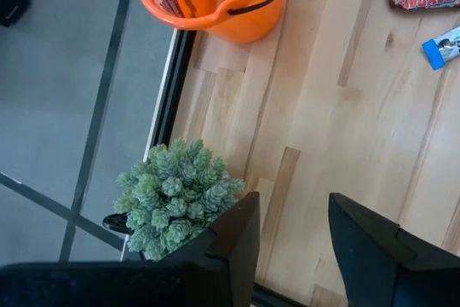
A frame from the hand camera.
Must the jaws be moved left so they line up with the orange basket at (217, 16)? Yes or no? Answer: Yes.
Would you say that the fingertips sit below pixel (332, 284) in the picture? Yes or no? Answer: No.
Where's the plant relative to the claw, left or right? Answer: To bring the tool in line with the plant, nudge it left.
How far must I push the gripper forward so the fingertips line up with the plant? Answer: The plant lies ahead of the gripper tips, along the gripper axis, by 6.7 in.
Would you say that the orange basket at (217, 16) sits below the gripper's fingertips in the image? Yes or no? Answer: No.
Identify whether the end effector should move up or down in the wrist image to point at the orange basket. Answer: Pointing the TCP at the orange basket means moving it in the image up.
